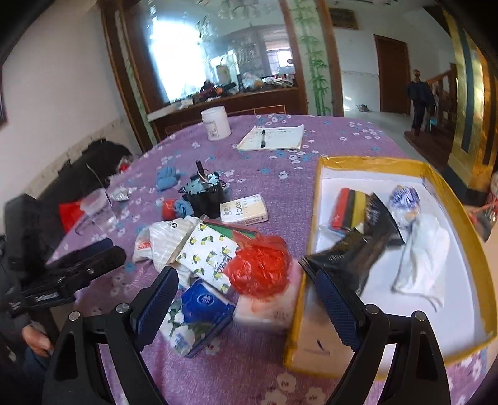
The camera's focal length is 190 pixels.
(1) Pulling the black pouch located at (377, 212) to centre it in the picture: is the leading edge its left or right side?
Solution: Left
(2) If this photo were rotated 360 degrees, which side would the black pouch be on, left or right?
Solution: Right
